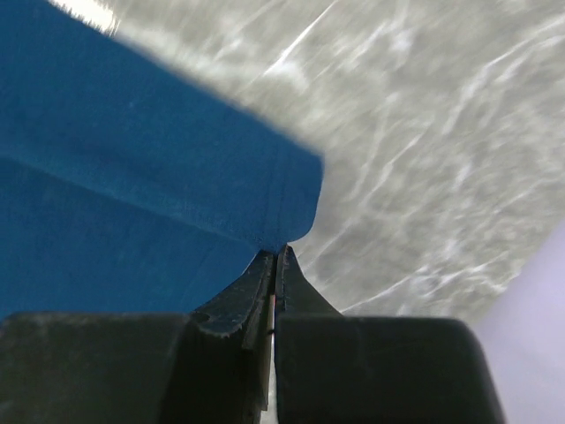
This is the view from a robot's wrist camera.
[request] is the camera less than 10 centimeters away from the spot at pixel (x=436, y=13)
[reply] No.
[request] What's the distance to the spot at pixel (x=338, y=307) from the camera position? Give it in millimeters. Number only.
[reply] 246
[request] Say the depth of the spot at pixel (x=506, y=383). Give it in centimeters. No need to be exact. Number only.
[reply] 28
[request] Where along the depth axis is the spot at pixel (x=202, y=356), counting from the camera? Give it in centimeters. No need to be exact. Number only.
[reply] 4
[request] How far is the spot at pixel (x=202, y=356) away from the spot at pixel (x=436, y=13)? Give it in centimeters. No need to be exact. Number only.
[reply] 23
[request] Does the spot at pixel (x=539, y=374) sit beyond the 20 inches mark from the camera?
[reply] No.
